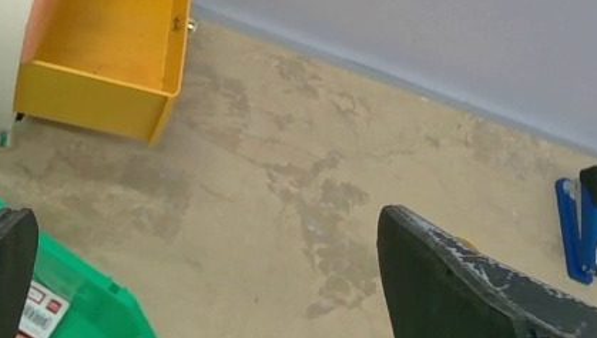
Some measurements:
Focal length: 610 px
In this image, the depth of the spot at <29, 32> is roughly 384 mm.
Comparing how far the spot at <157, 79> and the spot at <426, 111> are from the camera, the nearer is the spot at <157, 79>.
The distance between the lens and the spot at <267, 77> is 736 mm.
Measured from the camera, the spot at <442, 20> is 775 mm away.
